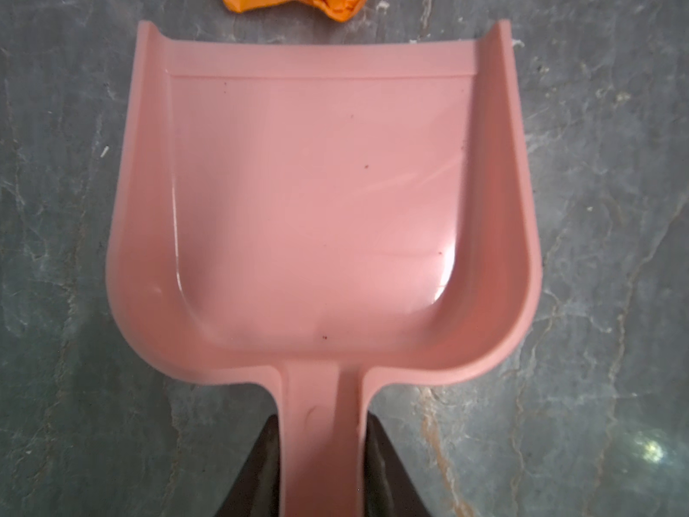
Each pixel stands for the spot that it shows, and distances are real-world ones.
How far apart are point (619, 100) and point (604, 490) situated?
15.6 centimetres

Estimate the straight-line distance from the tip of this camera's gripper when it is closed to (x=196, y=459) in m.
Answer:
0.077

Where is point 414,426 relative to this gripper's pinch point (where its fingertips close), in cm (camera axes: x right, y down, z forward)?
(3.9, 1.7, 3.7)

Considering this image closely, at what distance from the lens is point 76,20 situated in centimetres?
12.2

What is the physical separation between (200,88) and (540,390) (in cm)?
19.2

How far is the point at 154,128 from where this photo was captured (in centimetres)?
11.3

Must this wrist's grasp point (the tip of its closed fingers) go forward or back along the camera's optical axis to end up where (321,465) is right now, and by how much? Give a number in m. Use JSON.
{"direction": "back", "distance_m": 0.022}

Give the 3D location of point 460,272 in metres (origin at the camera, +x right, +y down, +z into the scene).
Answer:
(0.048, 0.005, 0.126)

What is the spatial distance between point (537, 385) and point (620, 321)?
0.043m

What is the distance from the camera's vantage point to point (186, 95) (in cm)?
12.2

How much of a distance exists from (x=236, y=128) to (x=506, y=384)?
0.515ft

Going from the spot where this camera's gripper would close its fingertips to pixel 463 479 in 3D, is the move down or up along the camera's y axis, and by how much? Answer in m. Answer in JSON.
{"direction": "down", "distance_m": 0.039}

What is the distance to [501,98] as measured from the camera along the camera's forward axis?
12.3 cm

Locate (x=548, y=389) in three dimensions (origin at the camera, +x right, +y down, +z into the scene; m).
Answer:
(0.088, 0.053, 0.132)

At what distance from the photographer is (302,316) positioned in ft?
0.398

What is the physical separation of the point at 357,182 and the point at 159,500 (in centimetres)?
16.4

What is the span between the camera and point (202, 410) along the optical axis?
126mm

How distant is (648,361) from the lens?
0.133m

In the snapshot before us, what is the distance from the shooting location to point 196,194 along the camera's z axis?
0.395ft

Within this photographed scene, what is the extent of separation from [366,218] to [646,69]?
0.424 feet

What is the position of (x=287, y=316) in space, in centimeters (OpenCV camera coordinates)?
(-2.5, 2.3, 12.1)

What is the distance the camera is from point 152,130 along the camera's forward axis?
0.112 metres
